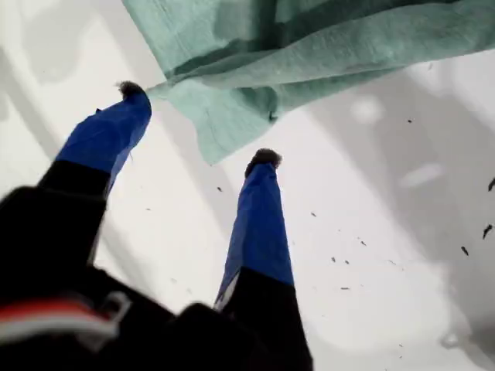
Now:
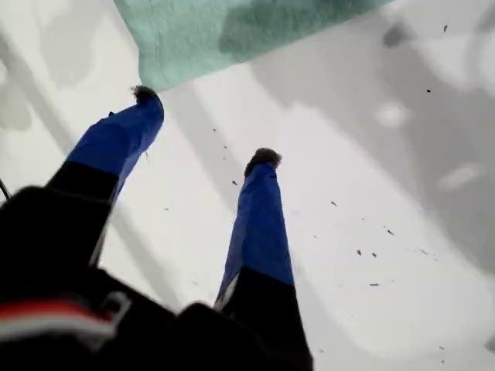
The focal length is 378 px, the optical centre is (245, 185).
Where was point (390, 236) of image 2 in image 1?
[363, 247]
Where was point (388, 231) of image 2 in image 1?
[361, 242]
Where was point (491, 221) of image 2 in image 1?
[452, 240]
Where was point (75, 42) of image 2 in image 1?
[62, 42]
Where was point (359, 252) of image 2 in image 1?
[333, 259]
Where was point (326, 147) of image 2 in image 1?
[309, 164]
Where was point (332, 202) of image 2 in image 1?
[313, 213]
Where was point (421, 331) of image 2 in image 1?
[385, 330]
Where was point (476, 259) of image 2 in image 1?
[437, 271]
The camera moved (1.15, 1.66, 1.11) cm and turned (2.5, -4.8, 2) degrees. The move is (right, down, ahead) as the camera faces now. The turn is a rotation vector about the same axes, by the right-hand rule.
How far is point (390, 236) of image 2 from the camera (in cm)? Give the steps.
Match in image 1: (363, 247)
Lens distortion: small
Without the rotation = (363, 247) rotated by (-2.5, 4.8, -2) degrees = (402, 261)
Disparity in y = 261 - 236 = 25 px
Pixels from centre = 261 - 185 = 76 px
Depth = (focal length * move down - pixels from centre * move ahead) / disparity = (378 * 1.66 - 76 * 1.11) / 25 = (627.48 - 84.36) / 25 = 543.12 / 25 = 21.7 cm
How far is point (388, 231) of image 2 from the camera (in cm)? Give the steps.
Match in image 1: (361, 242)
Lens distortion: small
Without the rotation = (361, 242) rotated by (-2.5, 4.8, -2) degrees = (400, 256)
Disparity in y = 256 - 231 = 25 px
Pixels from centre = 256 - 185 = 71 px
Depth = (focal length * move down - pixels from centre * move ahead) / disparity = (378 * 1.66 - 71 * 1.11) / 25 = (627.48 - 78.81) / 25 = 548.67 / 25 = 21.9 cm
